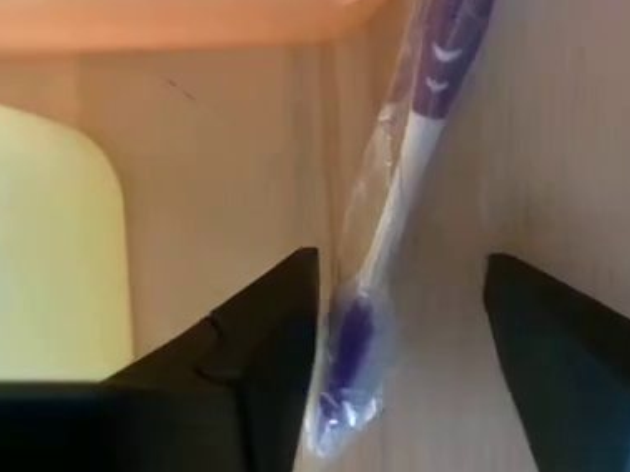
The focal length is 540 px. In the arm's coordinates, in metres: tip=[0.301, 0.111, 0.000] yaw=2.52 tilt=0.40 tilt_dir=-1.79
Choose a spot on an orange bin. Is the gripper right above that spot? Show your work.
Orange bin: pixel (157, 4)
Spot straight below the gripper: (408, 284)
Offset right in the picture ≈ -0.044 m
Offset up in the picture ≈ 0.052 m
Picture right, in the arm's axes = (cos(yaw), sin(yaw)) = (cos(2.52), sin(2.52)) = (-0.813, 0.582)
Picture up, in the arm's axes = (-sin(yaw), cos(yaw)) = (-0.582, -0.813)
Move = offset right · picture right + offset up · picture up = -0.044 · (-0.813, 0.582) + 0.052 · (-0.582, -0.813) = (0.006, -0.068) m
Target = tip + move = (0.301, 0.111) + (0.006, -0.068) = (0.307, 0.043) m
Distance to move = √(0.006² + (-0.068)²) = 0.068 m
Lined up (within 0.02 m)? 0.068 ≥ 0.02, so no
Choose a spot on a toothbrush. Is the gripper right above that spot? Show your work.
Toothbrush: pixel (399, 203)
Spot straight below the gripper: (408, 284)
Offset right in the picture ≈ -0.001 m
Offset up in the picture ≈ 0.017 m
Picture right, in the arm's axes = (cos(yaw), sin(yaw)) = (cos(2.52), sin(2.52)) = (-0.813, 0.582)
Picture up, in the arm's axes = (-sin(yaw), cos(yaw)) = (-0.582, -0.813)
Move = offset right · picture right + offset up · picture up = -0.001 · (-0.813, 0.582) + 0.017 · (-0.582, -0.813) = (-0.009, -0.014) m
Target = tip + move = (0.301, 0.111) + (-0.009, -0.014) = (0.292, 0.097) m
Distance to move = √((-0.009)² + (-0.014)²) = 0.017 m
Lined up (within 0.02 m)? 0.017 < 0.02, so yes
